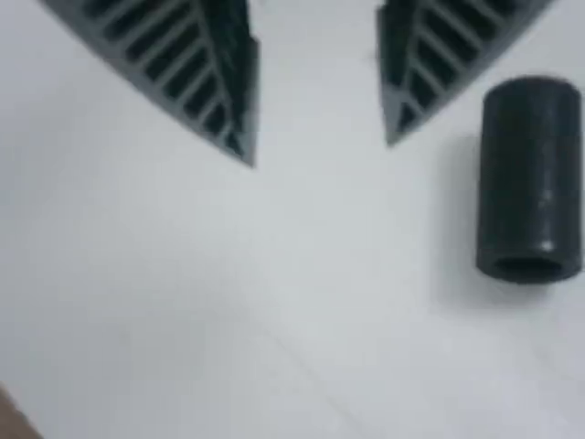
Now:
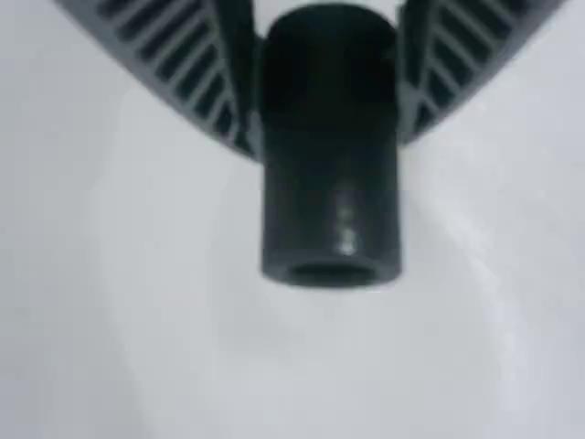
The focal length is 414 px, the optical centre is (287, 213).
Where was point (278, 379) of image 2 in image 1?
[212, 394]
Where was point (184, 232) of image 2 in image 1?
[109, 251]
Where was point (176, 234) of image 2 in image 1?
[101, 253]
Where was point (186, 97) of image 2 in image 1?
on the gripper
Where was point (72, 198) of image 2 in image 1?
out of view
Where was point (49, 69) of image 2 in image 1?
out of view
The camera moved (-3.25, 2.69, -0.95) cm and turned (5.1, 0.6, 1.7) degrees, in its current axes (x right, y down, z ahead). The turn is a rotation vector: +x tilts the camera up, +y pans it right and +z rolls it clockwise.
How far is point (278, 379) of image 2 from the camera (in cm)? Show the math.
Same point in image 1: (212, 394)
Lens distortion: small
With the camera's turn undone = (212, 394) rotated by (-5.1, -0.6, -1.7) degrees = (210, 443)
Shift in x = 210 - 278 = -68 px
Pixels from centre = 210 - 287 = -77 px
Depth = (focal length * move right - pixels from centre * move ahead) / shift = (414 * (-3.25) - (-77) * (-0.95)) / (-68) = (-1345.5 - 73.15) / (-68) = -1418.65 / (-68) = 20.9 cm
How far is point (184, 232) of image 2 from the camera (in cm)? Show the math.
Same point in image 1: (109, 251)
Lens distortion: small
With the camera's turn undone = (109, 251) rotated by (-5.1, -0.6, -1.7) degrees = (103, 294)
Shift in x = 103 - 184 = -81 px
Pixels from centre = 103 - 287 = -184 px
Depth = (focal length * move right - pixels from centre * move ahead) / shift = (414 * (-3.25) - (-184) * (-0.95)) / (-81) = (-1345.5 - 174.8) / (-81) = -1520.3 / (-81) = 18.8 cm
